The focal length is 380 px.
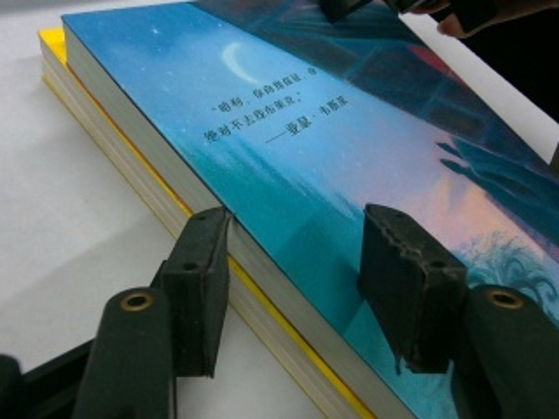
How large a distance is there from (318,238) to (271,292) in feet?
0.06

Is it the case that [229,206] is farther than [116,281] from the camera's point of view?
No

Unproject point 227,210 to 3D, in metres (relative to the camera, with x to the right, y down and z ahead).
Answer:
(-0.013, 0.000, 0.097)

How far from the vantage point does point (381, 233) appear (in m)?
0.09

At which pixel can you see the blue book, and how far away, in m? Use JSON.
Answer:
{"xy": [350, 164], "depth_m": 0.137}

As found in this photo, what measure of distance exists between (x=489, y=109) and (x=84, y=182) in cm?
21.1

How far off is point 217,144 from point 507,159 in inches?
6.25

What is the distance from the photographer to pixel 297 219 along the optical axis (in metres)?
0.10

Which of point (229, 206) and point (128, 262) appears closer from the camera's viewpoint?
point (229, 206)

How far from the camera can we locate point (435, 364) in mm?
73

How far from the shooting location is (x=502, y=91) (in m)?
0.33

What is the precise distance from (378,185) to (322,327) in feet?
0.21

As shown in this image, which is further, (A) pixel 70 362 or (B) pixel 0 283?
(B) pixel 0 283

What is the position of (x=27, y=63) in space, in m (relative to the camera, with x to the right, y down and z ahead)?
(-0.100, -0.058, 0.146)

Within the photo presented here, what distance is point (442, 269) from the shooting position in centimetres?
6.7

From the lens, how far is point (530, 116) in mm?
323

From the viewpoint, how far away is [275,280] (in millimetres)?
96

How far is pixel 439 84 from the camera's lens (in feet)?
0.69
